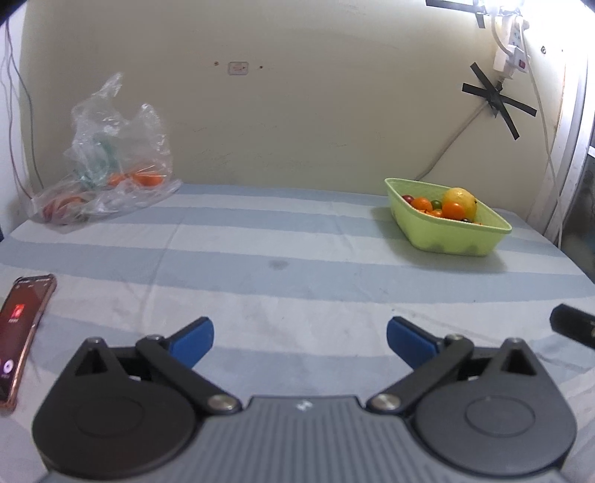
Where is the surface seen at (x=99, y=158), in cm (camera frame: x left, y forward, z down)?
(36.2, 36.7, -17.2)

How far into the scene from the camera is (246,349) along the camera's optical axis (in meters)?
0.201

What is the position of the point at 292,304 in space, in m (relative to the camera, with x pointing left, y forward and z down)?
(0.010, 0.246, 0.044)

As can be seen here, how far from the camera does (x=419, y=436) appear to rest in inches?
1.88

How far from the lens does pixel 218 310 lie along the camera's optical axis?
0.761 feet

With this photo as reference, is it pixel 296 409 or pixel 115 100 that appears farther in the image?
pixel 115 100

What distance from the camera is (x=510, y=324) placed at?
0.234 meters

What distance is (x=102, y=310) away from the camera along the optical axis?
0.681ft

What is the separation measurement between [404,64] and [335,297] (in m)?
0.433

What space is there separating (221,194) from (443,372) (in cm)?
44.5

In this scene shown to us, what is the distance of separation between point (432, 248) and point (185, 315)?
301mm

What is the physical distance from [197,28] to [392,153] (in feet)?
1.427

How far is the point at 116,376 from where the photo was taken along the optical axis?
0.061 m

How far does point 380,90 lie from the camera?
1.372 feet

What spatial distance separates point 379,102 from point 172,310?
1.515 feet

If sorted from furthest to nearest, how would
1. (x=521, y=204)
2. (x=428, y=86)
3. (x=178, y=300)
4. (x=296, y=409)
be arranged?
1. (x=521, y=204)
2. (x=428, y=86)
3. (x=178, y=300)
4. (x=296, y=409)

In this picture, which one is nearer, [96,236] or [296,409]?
[296,409]

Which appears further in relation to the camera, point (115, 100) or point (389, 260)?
point (115, 100)

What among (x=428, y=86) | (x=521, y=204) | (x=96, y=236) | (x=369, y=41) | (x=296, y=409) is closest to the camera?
(x=296, y=409)

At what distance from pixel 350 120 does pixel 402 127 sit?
10.1cm

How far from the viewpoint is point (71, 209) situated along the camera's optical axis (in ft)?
1.010

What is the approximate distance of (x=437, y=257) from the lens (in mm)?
335

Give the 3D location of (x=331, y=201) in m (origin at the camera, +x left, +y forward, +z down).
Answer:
(-0.046, 0.464, -0.092)
